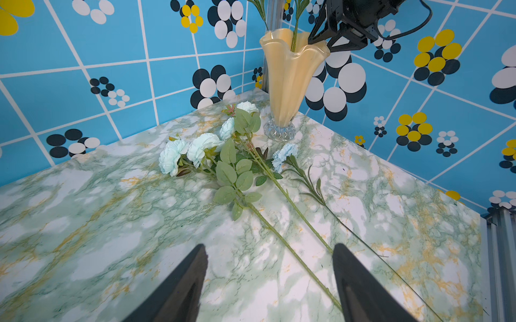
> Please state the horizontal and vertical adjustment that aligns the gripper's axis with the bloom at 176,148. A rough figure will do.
left by 7 in, then down by 3 in
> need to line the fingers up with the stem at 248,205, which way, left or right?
left
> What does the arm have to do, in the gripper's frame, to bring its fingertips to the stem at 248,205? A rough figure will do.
left by 1 in, then down by 6 in, then forward by 8 in
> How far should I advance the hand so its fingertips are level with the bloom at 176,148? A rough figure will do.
11 in
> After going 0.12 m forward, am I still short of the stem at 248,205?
yes
